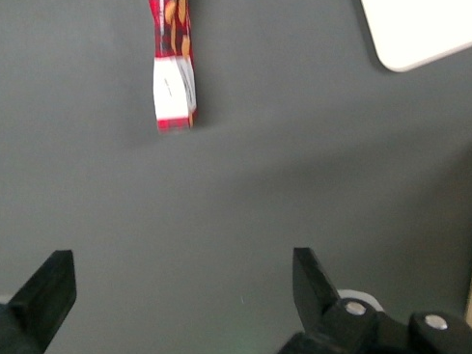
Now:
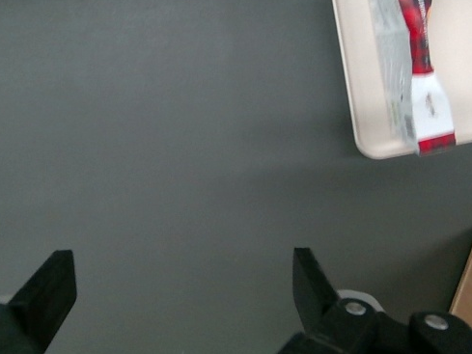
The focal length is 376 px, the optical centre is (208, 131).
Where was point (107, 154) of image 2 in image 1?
[143, 110]
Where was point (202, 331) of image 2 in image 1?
[258, 271]
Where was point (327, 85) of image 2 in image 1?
[344, 8]
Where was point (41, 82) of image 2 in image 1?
[69, 49]
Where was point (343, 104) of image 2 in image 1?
[361, 24]
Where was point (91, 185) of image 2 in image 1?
[131, 144]
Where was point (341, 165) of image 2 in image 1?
[367, 83]
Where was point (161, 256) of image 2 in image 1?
[209, 203]
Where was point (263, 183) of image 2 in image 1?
[297, 113]
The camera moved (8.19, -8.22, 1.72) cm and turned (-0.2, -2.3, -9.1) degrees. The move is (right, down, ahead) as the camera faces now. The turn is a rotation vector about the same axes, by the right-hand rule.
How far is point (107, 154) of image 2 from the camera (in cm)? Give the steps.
Same point in image 1: (143, 110)
Lens distortion: small
With the camera's turn undone = (143, 110) rotated by (0.2, 2.3, 9.1) degrees = (163, 100)
Shift in x = 163 − 107 = 56 px
Pixels from centre = 163 − 208 = -45 px
Depth = (focal length × move right − pixels from centre × move ahead) / shift = (376 × 8.19 − (-45) × 1.72) / 56 = (3079.44 − (-77.4)) / 56 = 3156.84 / 56 = 56.4 cm
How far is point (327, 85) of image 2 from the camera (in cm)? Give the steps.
Same point in image 1: (344, 8)
Lens distortion: small
With the camera's turn undone = (344, 8) rotated by (0.2, 2.3, 9.1) degrees = (380, 29)
Shift in y = 29 − 85 = -56 px
Pixels from centre = 29 − 131 = -102 px
Depth = (focal length × move down − pixels from centre × move ahead) / shift = (376 × (-8.22) − (-102) × 1.72) / (-56) = (-3090.72 − (-175.44)) / (-56) = -2915.28 / (-56) = 52.1 cm
